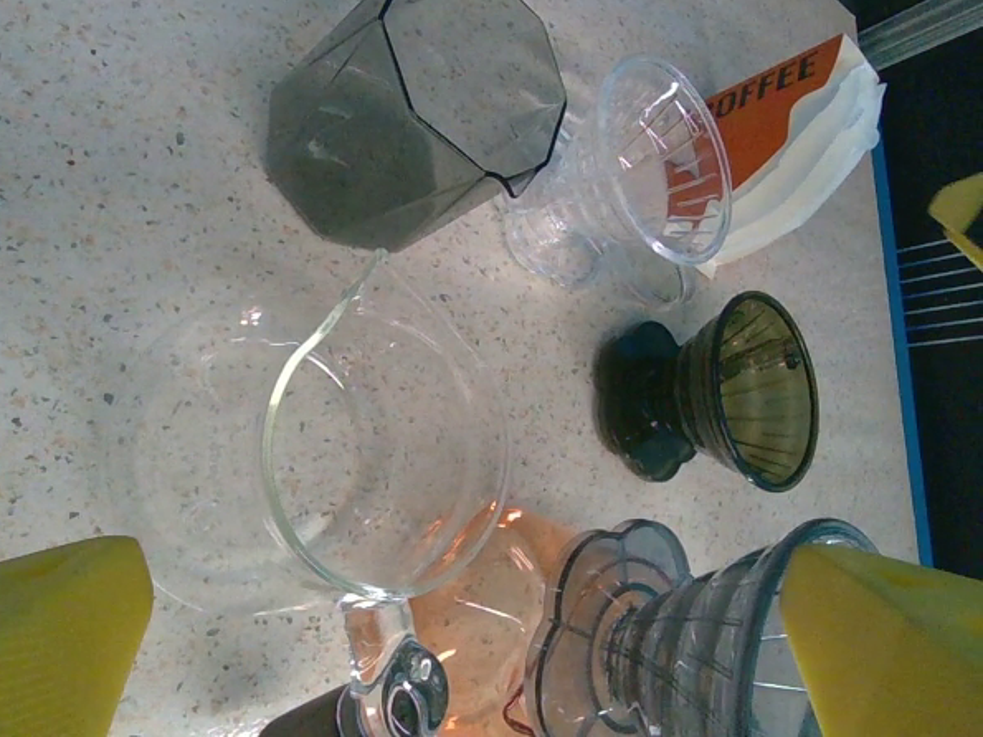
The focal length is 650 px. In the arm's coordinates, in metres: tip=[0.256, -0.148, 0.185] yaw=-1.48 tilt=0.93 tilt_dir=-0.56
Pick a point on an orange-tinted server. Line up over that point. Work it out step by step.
Orange-tinted server: at (471, 605)
Going straight down, the gripper lands at: (157, 517)
Offset right in the picture ≈ 0.144 m
Offset up in the picture ≈ -0.044 m
Picture right, in the arm's axes = (cos(yaw), sin(yaw)) = (cos(-1.48), sin(-1.48)) = (0.091, -0.996)
Picture up, in the arm's axes = (-sin(yaw), cos(yaw)) = (0.996, 0.091)
Move = offset right × picture right + offset up × picture up = 0.144 × (0.091, -0.996) + (-0.044) × (0.996, 0.091) = (-0.031, -0.147) m
Target = tip + move = (0.256, -0.148) + (-0.031, -0.147) = (0.225, -0.295) m
Distance to move = √((-0.031)² + (-0.147)²) = 0.150 m
Lined up already (within 0.02 m)? 0.150 ≥ 0.02, so no
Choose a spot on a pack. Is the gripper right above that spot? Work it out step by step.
Pack: at (807, 139)
Going straight down, the gripper lands at: (157, 517)
Offset right in the picture ≈ 0.330 m
Offset up in the picture ≈ 0.220 m
Picture right, in the arm's axes = (cos(yaw), sin(yaw)) = (cos(-1.48), sin(-1.48)) = (0.091, -0.996)
Picture up, in the arm's axes = (-sin(yaw), cos(yaw)) = (0.996, 0.091)
Move = offset right × picture right + offset up × picture up = 0.330 × (0.091, -0.996) + 0.220 × (0.996, 0.091) = (0.249, -0.309) m
Target = tip + move = (0.256, -0.148) + (0.249, -0.309) = (0.505, -0.457) m
Distance to move = √(0.249² + (-0.309)²) = 0.397 m
Lined up (within 0.02 m)? 0.397 ≥ 0.02, so no
